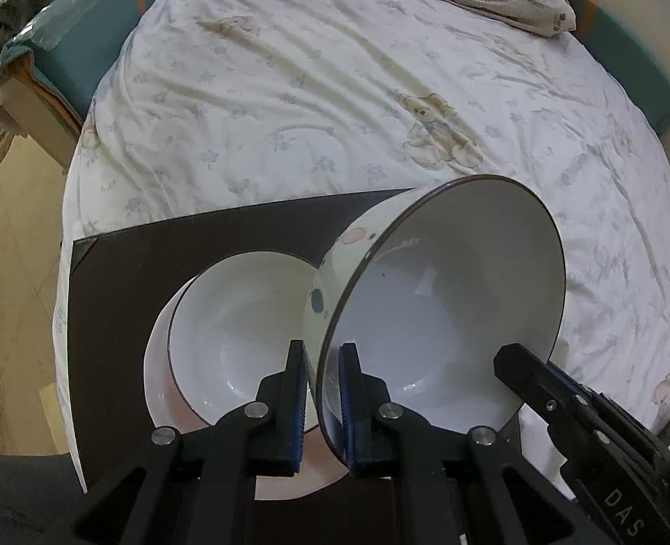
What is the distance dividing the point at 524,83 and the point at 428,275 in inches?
21.63

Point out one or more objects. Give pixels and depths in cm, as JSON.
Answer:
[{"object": "bedsheet", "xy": [319, 81], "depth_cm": 36.5}, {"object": "bowl", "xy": [443, 304], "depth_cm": 13.4}]

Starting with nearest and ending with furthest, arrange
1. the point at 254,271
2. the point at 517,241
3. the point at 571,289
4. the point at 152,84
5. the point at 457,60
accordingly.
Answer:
the point at 517,241, the point at 254,271, the point at 571,289, the point at 152,84, the point at 457,60

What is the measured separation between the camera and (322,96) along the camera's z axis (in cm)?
36.1

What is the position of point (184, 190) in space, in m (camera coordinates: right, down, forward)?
(-0.170, -0.094, 0.308)

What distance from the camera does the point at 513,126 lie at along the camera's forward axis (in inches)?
14.07

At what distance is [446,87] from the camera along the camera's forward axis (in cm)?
36.8

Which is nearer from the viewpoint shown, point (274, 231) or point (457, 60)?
point (274, 231)

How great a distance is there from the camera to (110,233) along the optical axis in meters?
0.284

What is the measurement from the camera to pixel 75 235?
277mm

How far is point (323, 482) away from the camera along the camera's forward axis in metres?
0.191

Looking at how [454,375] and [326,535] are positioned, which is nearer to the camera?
[454,375]

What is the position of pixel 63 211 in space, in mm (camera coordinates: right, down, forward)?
(-363, -84, 281)

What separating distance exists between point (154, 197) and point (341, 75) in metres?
0.303

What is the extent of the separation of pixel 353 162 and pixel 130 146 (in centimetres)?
29.9

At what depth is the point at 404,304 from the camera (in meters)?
0.130

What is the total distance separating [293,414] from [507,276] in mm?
110

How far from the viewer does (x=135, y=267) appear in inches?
10.84
